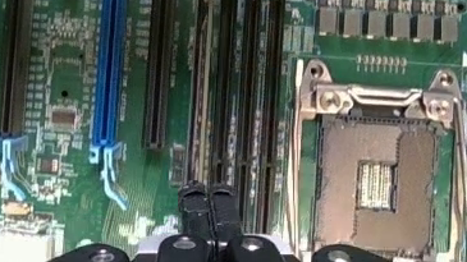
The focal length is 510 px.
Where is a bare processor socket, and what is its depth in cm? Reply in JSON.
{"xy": [381, 180], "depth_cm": 21.3}
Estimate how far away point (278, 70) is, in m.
0.21
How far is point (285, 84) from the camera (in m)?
0.22
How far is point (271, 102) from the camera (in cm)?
21.3
